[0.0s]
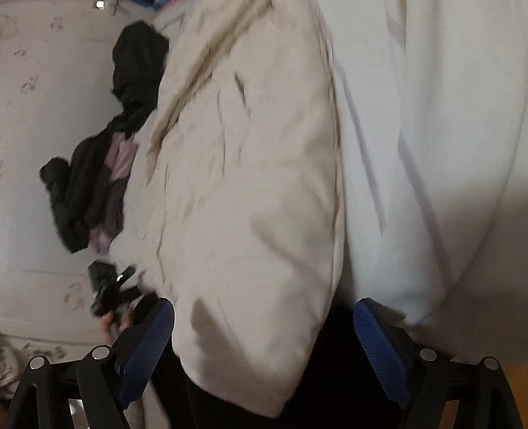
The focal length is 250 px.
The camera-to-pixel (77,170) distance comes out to 60.6 cm.
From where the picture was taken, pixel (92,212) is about 61.8 cm away.
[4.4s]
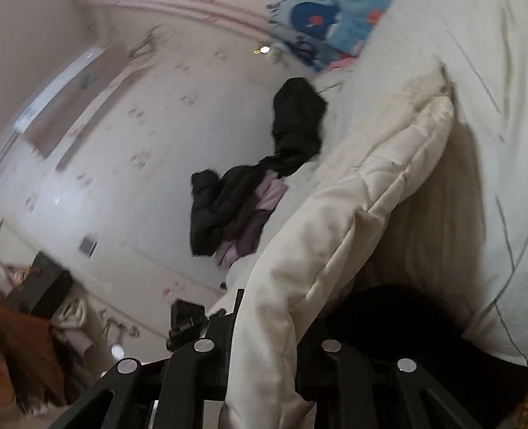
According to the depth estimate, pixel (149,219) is 115.4 cm from the camera.
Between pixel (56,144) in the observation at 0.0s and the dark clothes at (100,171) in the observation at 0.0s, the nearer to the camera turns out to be the dark clothes at (100,171) in the observation at 0.0s.
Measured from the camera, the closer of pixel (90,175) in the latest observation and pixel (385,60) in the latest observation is pixel (385,60) in the latest observation.
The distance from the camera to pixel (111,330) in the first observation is 43.2 cm.
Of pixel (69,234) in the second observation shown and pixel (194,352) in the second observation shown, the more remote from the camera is pixel (69,234) in the second observation shown.
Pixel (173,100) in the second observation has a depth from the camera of 140.8 cm.
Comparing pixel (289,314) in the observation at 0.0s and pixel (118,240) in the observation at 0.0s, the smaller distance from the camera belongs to pixel (289,314) in the observation at 0.0s.
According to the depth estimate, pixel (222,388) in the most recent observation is 6.5 cm from the camera.
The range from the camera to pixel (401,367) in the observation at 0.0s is 6.0 cm.
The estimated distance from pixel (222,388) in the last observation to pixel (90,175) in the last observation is 145.7 cm.
